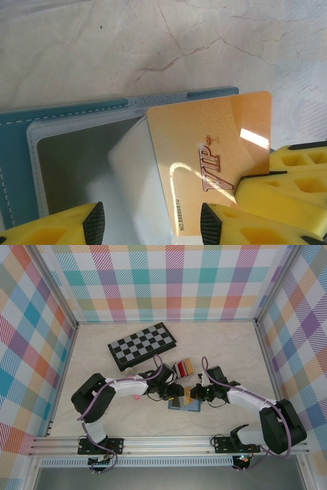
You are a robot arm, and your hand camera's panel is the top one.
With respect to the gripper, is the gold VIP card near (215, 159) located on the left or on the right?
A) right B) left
A
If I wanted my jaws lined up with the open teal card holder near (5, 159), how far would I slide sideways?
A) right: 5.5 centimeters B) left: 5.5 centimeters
B
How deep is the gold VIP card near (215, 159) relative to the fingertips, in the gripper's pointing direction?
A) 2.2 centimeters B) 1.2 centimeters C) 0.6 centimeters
A
